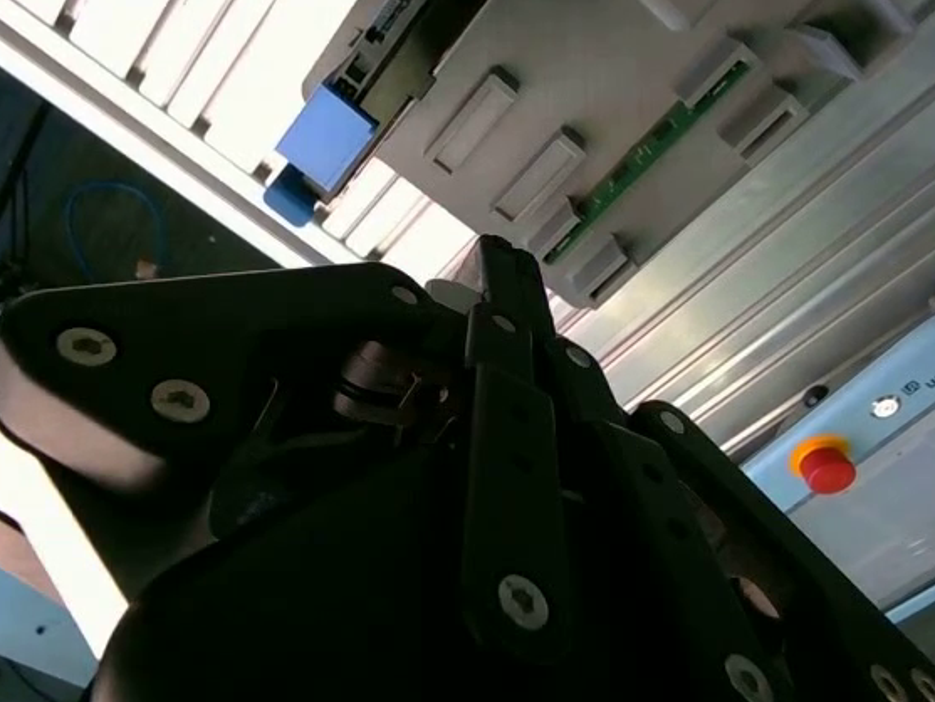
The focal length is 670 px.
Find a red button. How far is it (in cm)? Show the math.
Position in the image: (826, 471)
Opposite edges: (817, 448), (838, 490)
Size in pixels = sqrt((838 - 817)^2 + (490 - 448)^2) = 47 px
Physical size: about 2.8 cm
Depth = focal length * physical size / size in pixels = 670 * 2.8 / 47 = 39.9 cm
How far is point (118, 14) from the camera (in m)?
0.33
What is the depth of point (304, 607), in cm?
6.3
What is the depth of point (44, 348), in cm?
7.8
